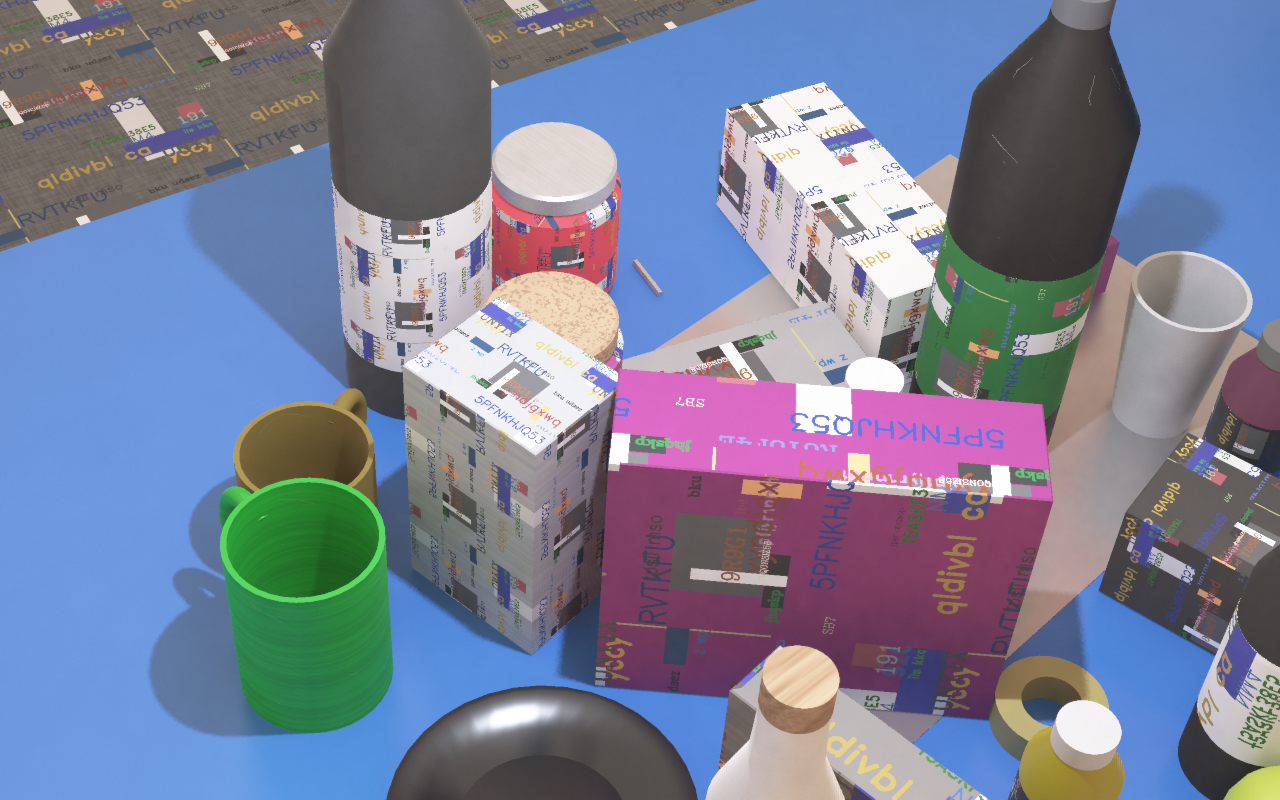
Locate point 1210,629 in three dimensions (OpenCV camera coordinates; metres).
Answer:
(0.308, 0.124, 1.063)

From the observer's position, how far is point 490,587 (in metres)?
1.037

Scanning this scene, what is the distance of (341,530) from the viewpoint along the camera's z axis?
3.304 feet

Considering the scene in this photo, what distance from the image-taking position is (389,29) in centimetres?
98.8

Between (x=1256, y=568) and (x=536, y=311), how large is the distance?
1.303 ft

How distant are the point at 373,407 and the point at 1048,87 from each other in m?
0.437

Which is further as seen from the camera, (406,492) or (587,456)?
(406,492)

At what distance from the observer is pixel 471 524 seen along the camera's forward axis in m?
1.014

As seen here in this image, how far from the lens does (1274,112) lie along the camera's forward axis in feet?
4.673

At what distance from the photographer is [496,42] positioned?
2.460 metres

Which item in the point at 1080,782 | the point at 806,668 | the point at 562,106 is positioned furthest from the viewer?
the point at 562,106

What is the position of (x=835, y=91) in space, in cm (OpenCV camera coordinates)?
(14.0, -22.2, 141.4)

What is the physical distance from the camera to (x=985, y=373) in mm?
1098

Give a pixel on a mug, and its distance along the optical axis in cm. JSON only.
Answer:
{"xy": [314, 638], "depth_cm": 95.2}

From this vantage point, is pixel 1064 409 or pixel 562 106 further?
pixel 562 106

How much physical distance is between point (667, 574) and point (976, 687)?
178mm

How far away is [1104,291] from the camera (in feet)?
4.184

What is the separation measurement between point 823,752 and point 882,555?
17.9 cm
